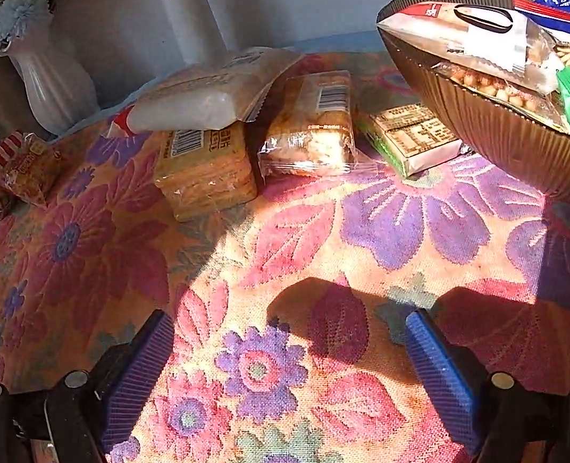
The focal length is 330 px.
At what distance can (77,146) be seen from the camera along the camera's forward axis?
31.2 centimetres

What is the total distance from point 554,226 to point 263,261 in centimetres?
16.0

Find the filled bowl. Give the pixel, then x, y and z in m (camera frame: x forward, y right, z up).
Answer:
(525, 162), at (0.107, 0.099, 0.028)

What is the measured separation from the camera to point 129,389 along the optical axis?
7.7cm

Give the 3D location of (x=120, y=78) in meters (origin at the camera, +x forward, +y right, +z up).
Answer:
(0.400, -0.241, 0.222)

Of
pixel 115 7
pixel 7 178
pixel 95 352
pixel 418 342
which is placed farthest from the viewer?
pixel 115 7

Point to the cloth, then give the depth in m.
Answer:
(286, 364), 0.130 m

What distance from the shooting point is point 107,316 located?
165mm

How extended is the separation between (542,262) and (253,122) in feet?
0.591

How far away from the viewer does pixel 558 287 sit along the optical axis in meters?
0.113

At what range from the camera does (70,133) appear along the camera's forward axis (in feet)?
1.105

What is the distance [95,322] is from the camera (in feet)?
0.538

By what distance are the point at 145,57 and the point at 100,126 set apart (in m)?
0.141

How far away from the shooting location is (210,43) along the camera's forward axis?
0.305 m

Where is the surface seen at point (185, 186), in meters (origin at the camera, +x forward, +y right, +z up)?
(0.177, -0.056, 0.025)

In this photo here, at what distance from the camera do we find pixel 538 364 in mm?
98

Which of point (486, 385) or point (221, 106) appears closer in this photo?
point (486, 385)
